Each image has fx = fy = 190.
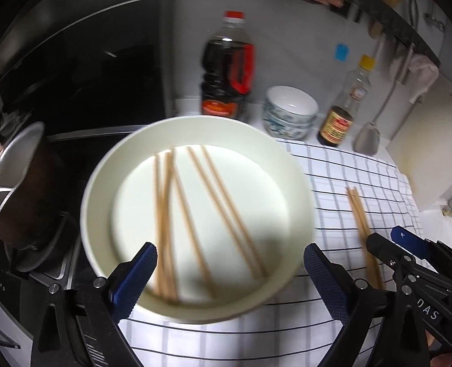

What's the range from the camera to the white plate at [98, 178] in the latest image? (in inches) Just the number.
8.2
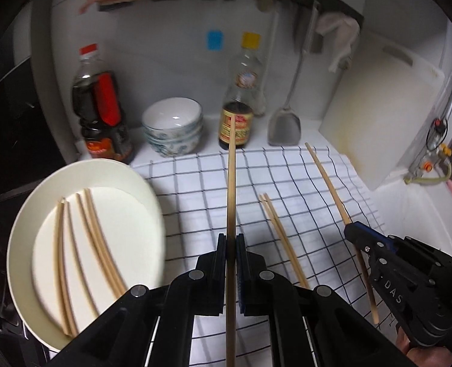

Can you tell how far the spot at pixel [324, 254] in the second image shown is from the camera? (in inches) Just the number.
10.6
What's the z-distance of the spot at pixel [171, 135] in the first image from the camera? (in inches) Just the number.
11.8
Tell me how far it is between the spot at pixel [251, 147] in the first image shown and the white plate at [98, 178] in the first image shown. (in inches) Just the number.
9.5
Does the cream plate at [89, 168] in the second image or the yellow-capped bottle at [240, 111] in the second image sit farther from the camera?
yellow-capped bottle
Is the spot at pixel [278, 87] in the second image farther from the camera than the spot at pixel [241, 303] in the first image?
Yes
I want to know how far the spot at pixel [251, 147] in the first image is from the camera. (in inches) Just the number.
12.0
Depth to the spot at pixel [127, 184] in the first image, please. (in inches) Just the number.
10.4
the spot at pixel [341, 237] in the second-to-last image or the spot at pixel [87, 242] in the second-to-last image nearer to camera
spot at pixel [87, 242] in the second-to-last image
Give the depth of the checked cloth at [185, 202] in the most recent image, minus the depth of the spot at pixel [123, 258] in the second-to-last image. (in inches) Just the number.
4.4
